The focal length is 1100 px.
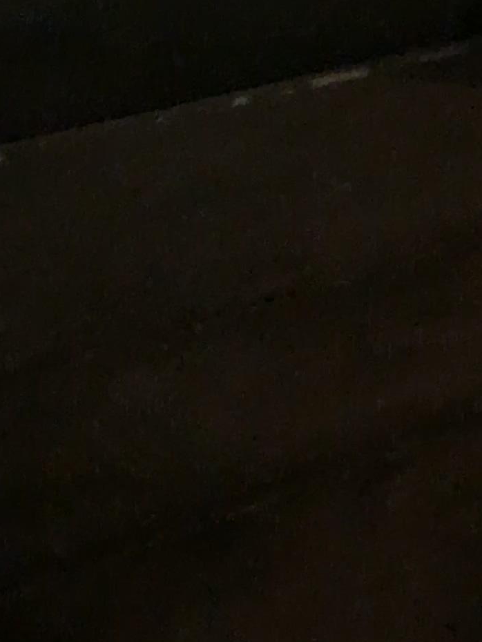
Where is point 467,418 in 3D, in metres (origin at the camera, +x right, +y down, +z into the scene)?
(0.41, 0.18, 1.98)

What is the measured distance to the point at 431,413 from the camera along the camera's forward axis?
1996mm

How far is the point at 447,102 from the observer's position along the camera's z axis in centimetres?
296

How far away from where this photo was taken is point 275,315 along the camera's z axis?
7.38 feet

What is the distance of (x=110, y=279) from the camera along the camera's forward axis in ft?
7.85

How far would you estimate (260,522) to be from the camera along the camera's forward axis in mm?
1823

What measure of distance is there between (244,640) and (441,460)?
1.59ft

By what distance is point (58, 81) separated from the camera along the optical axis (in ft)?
11.8

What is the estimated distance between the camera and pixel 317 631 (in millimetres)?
1652

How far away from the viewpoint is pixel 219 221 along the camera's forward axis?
8.33 ft

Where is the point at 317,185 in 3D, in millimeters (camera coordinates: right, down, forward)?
(186, -329, 2643)

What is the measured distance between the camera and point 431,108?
2.94 m

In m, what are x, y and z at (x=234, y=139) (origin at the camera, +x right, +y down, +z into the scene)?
(-0.02, -0.48, 2.87)
